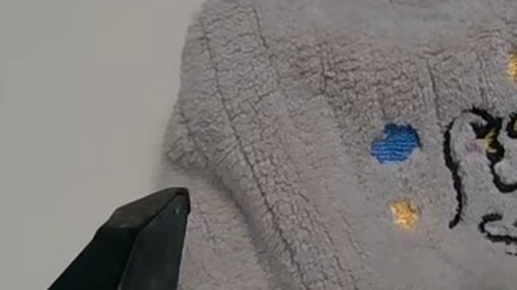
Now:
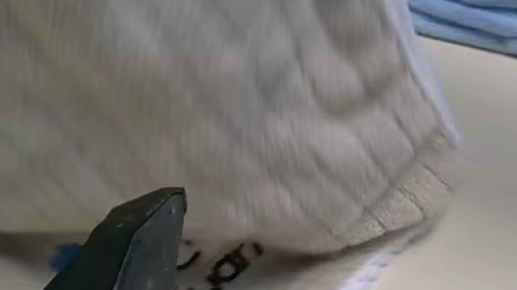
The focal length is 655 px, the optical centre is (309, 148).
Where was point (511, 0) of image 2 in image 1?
out of view
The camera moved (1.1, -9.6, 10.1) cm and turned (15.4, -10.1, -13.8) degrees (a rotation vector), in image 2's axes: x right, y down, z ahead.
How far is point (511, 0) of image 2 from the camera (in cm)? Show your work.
In image 1: out of view, so can't triangulate
Estimated depth ≈ 41.1 cm
